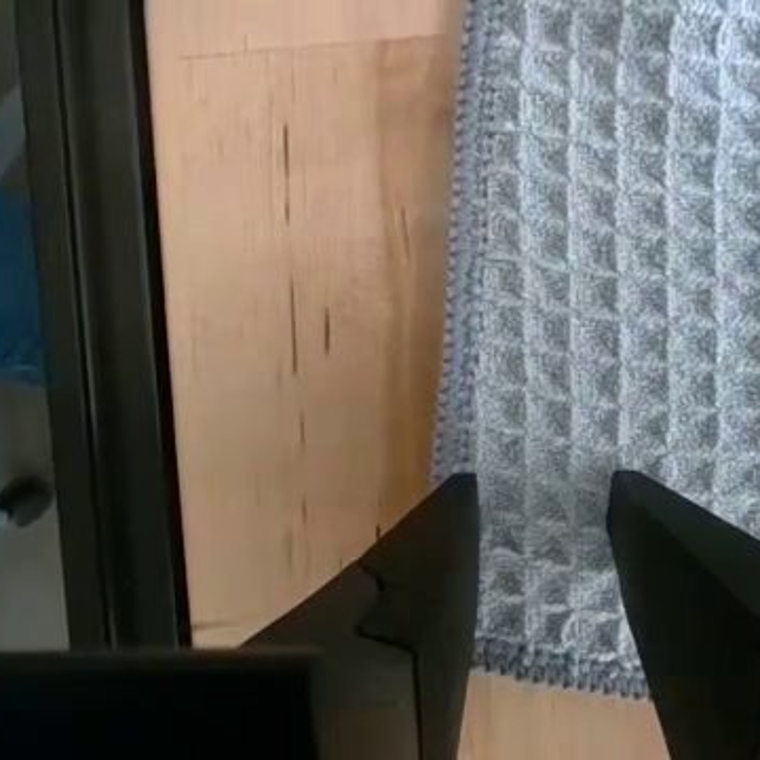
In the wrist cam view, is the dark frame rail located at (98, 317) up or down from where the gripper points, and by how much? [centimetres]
Looks like 2.9 cm up.

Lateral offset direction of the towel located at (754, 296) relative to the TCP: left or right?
It's right for the towel located at (754, 296).

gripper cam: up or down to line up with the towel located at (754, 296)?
Head up to aim at the towel located at (754, 296).

